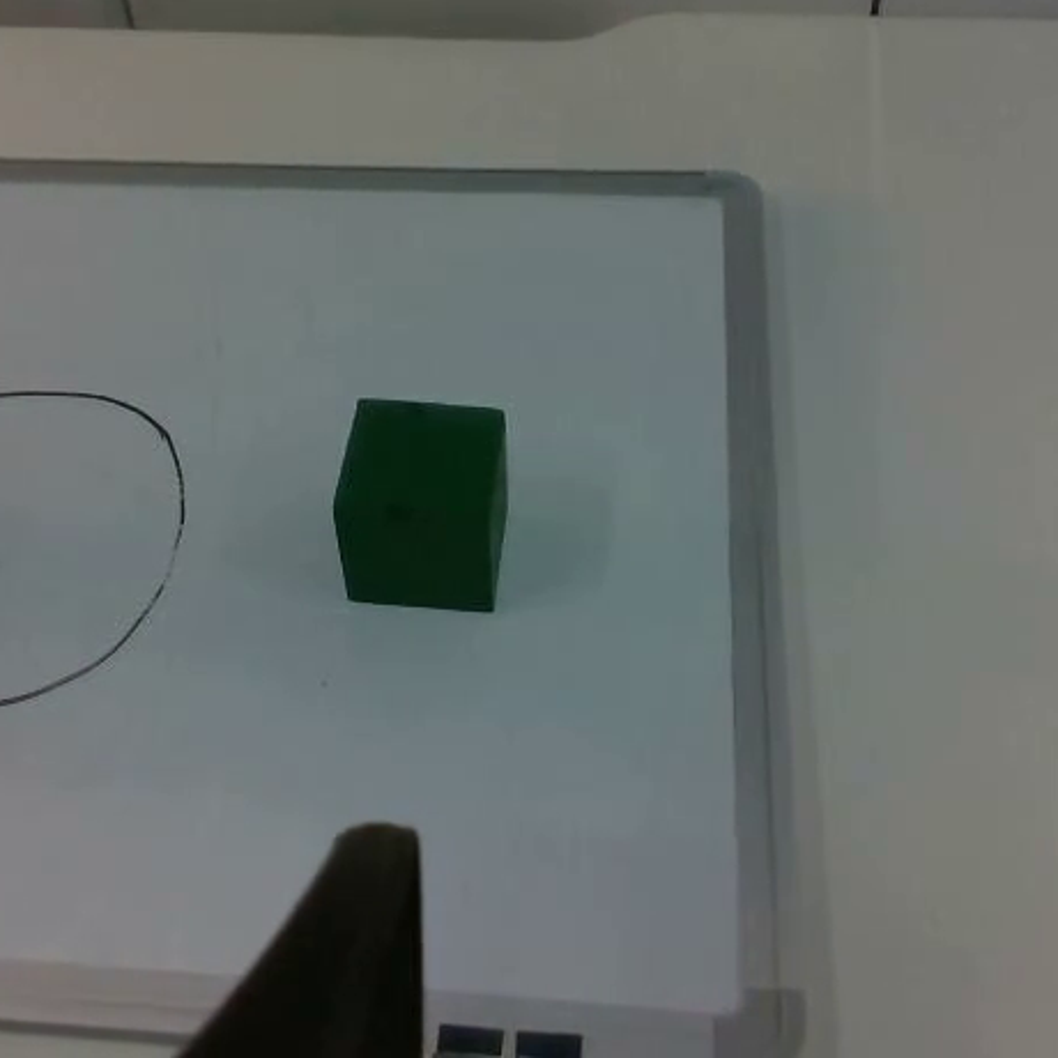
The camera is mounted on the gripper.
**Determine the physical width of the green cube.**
The green cube is approximately 5.3 cm in width.

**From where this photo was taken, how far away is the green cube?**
In camera coordinates, the green cube has a depth of 44.1 cm.

